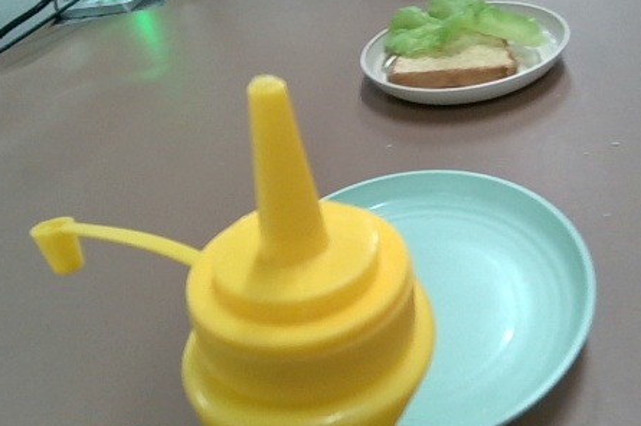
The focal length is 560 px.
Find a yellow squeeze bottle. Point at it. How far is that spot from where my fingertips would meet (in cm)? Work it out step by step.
Where the fingertips would meet: pixel (353, 408), depth ≈ 16.4 cm
Yellow squeeze bottle: pixel (307, 353), depth ≈ 8.5 cm
Ahead = object depth − fingertip depth = 8.5 − 16.4 = -7.9 cm
Right of the fingertips ≈ -0.2 cm
Down from the fingertips ≈ -3.7 cm
Straight-line distance = √(ahead² + right² + down²) = √((-7.9)² + (-0.2)² + (-3.7)²) = 8.7 cm
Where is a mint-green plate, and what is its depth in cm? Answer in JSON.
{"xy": [503, 261], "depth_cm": 32.9}
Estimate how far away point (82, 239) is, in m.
0.444
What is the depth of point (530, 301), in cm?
30.1
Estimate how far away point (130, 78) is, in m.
0.705
